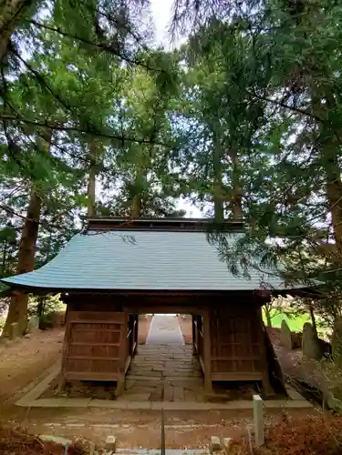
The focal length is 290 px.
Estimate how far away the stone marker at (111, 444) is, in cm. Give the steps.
Edge pixels: (111, 435), (111, 453)
Actual span parallel to the image plane ≈ 18.6 cm
Span in pixels = 453 − 435 = 18 px
Distance = focal length × actual span ÷ span in pixels = 290 × 18.6 ÷ 18 = 299.7 cm
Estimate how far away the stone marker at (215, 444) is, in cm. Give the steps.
Edge pixels: (211, 436), (211, 454)
Actual span parallel to the image plane ≈ 18.8 cm
Span in pixels = 454 − 436 = 18 px
Distance = focal length × actual span ÷ span in pixels = 290 × 18.8 ÷ 18 = 302.9 cm
